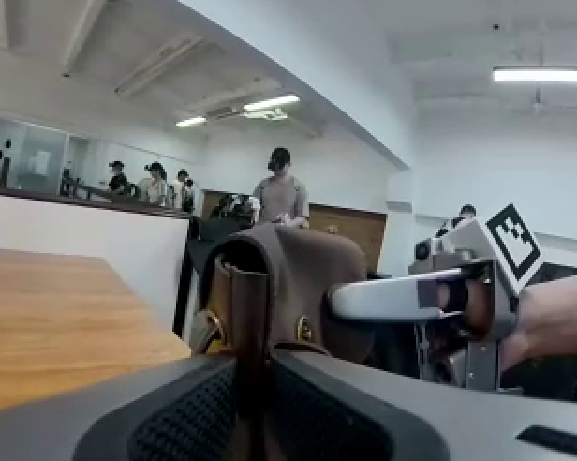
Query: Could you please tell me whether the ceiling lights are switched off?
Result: No, they are on.
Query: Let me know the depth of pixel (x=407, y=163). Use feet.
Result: around 12.3 ft
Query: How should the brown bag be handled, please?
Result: Grip it gently but firmly, taking care not to scratch its surface or snag its metal fittings.
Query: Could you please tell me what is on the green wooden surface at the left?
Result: The wooden surface is light brown, not green, and it looks empty.
